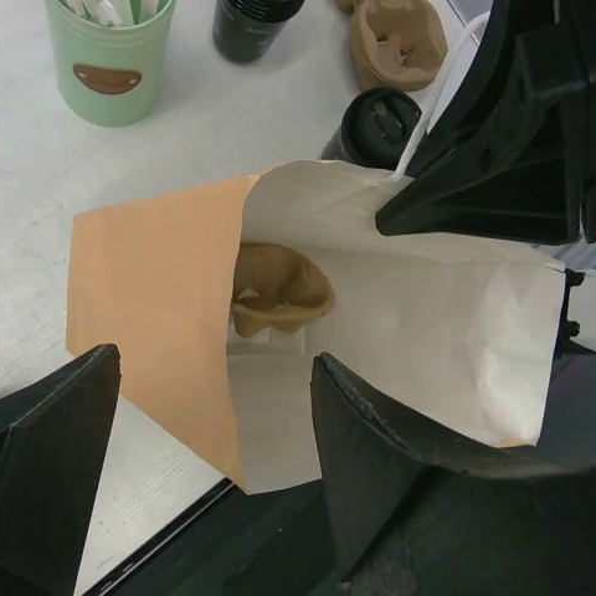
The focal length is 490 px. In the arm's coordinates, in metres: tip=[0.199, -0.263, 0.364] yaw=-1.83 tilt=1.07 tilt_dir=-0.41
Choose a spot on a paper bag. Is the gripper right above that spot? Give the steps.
Paper bag: pixel (443, 319)
Where the gripper would land: (138, 376)
Gap right in the image ~ 0.189 m
Gap up in the image ~ 0.037 m
Image right, in the arm's axes = (cos(yaw), sin(yaw)) = (cos(-1.83), sin(-1.83)) = (-0.256, -0.967)
Image up, in the arm's axes = (-sin(yaw), cos(yaw)) = (0.967, -0.256)
Move = gap right * image right + gap up * image up = 0.189 * (-0.256, -0.967) + 0.037 * (0.967, -0.256) = (-0.013, -0.192) m
Goal = tip + move = (0.199, -0.263) + (-0.013, -0.192) = (0.186, -0.455) m
Distance to move = sqrt((-0.013)**2 + (-0.192)**2) = 0.192 m
Lined up (within 0.02 m)? 0.192 >= 0.02, so no
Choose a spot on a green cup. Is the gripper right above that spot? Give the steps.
Green cup: pixel (109, 67)
Where the gripper would land: (138, 376)
Gap right in the image ~ -0.041 m
Gap up in the image ~ 0.252 m
Image right, in the arm's axes = (cos(yaw), sin(yaw)) = (cos(-1.83), sin(-1.83)) = (-0.256, -0.967)
Image up, in the arm's axes = (-sin(yaw), cos(yaw)) = (0.967, -0.256)
Move = gap right * image right + gap up * image up = -0.041 * (-0.256, -0.967) + 0.252 * (0.967, -0.256) = (0.254, -0.025) m
Goal = tip + move = (0.199, -0.263) + (0.254, -0.025) = (0.453, -0.288) m
Distance to move = sqrt(0.254**2 + (-0.025)**2) = 0.255 m
Lined up (within 0.02 m)? 0.255 >= 0.02, so no
